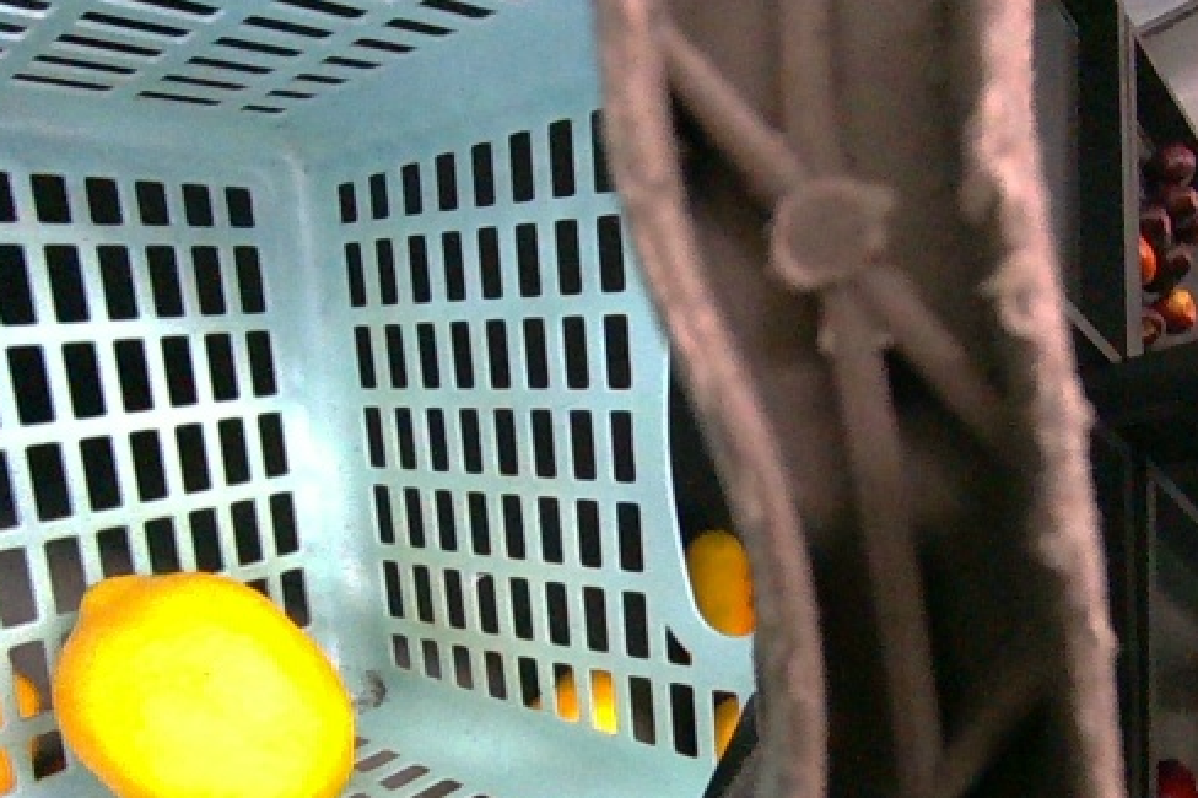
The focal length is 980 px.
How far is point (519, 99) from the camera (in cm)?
27.5
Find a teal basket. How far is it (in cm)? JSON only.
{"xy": [290, 322], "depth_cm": 32.8}
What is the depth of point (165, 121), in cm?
28.2
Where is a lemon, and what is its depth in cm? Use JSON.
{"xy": [200, 703], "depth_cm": 26.8}
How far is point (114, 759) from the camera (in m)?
0.261
